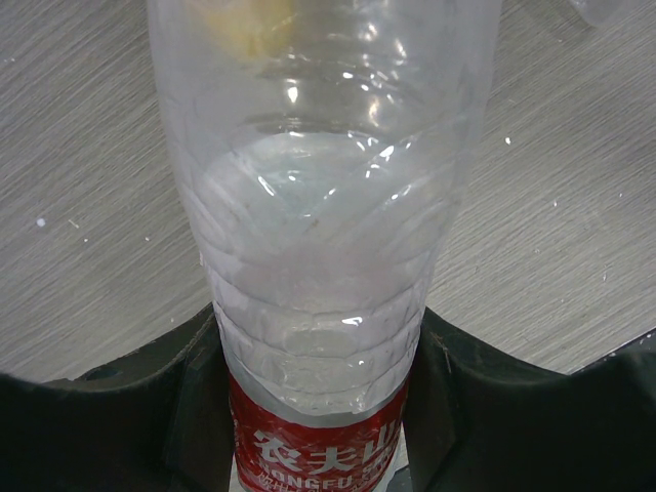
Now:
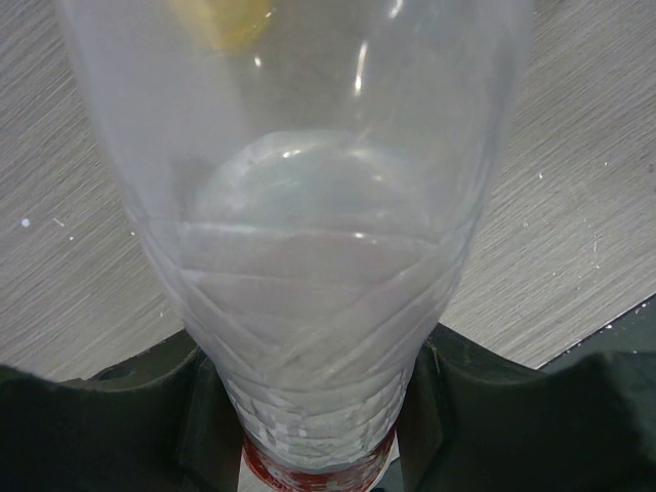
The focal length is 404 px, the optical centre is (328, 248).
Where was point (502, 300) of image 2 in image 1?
[509, 324]
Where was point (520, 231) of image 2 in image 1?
[531, 256]
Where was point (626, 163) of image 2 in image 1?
[641, 195]
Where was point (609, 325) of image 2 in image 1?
[613, 353]
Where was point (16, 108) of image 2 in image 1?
[36, 107]
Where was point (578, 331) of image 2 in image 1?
[582, 358]
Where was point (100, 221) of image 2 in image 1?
[115, 225]
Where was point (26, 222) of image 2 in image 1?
[41, 222]
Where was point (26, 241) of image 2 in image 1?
[40, 240]
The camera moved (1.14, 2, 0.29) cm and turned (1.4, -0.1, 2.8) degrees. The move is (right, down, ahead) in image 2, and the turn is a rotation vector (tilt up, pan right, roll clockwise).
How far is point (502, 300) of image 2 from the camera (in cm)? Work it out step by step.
Same point in image 1: (509, 324)
Lens distortion: small
Without the rotation = (509, 324) rotated by (-1.4, 0.1, -2.8) degrees = (514, 325)
Disparity in y = 325 - 300 = 25 px
Pixels from centre = 325 - 248 = 77 px
Depth = (focal length * move down - pixels from centre * move ahead) / disparity = (404 * 2 - 77 * 0.29) / 25 = (808 - 22.33) / 25 = 785.67 / 25 = 31.4 cm
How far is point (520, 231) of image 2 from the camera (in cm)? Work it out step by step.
Same point in image 1: (531, 256)
Lens distortion: small
Without the rotation = (531, 256) rotated by (-1.4, 0.1, -2.8) degrees = (532, 256)
Disparity in y = 256 - 231 = 25 px
Pixels from centre = 256 - 248 = 8 px
Depth = (focal length * move down - pixels from centre * move ahead) / disparity = (404 * 2 - 8 * 0.29) / 25 = (808 - 2.32) / 25 = 805.68 / 25 = 32.2 cm
